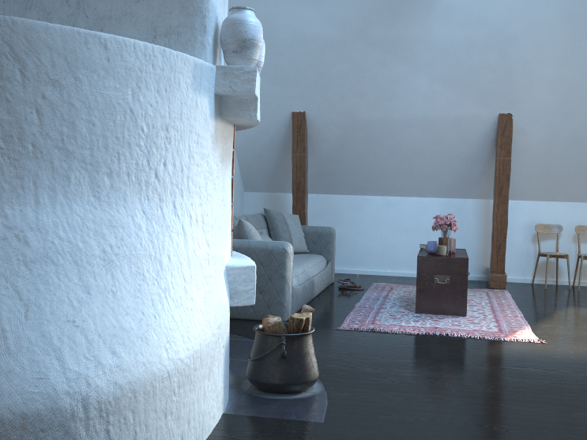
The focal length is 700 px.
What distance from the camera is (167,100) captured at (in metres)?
2.82

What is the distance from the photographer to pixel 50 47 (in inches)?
94.7

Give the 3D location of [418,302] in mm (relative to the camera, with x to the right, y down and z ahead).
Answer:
(1055, 700, 5905)

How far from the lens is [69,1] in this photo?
327 centimetres

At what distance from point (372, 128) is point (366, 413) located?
485 cm

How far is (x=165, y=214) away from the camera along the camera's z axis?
280 cm

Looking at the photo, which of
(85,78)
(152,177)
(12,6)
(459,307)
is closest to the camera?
(85,78)

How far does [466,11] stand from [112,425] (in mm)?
5539

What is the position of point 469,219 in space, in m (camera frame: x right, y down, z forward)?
(2.06, -0.01, 8.16)

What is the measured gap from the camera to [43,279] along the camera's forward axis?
7.46ft

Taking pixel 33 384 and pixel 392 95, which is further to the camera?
pixel 392 95

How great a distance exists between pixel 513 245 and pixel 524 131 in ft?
4.64

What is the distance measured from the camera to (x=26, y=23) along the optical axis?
2.35 meters

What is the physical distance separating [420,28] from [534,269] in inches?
124

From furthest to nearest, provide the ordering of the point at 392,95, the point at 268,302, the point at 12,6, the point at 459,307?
the point at 392,95
the point at 459,307
the point at 268,302
the point at 12,6

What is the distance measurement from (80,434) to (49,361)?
0.78ft

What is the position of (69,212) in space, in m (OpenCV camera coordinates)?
(-0.77, -0.02, 2.44)

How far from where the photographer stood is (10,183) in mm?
2346

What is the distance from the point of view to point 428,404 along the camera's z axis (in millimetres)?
3438

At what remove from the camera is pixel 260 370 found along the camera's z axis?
141 inches

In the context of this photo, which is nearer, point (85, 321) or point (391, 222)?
point (85, 321)

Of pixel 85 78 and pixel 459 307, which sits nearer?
pixel 85 78

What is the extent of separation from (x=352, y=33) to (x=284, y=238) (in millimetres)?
2171
